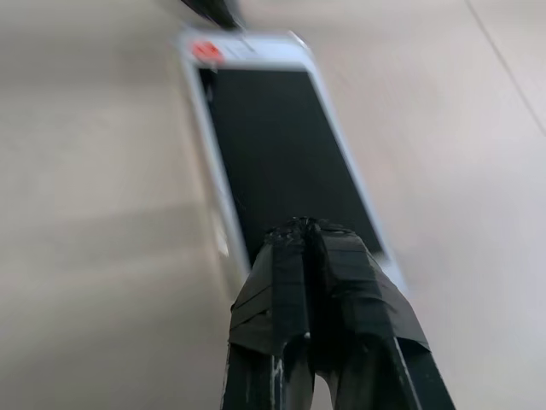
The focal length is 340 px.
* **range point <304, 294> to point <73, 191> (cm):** 8
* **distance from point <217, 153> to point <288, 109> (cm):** 4
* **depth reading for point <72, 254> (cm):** 10
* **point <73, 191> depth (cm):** 10
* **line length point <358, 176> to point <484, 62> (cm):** 14
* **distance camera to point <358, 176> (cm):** 14
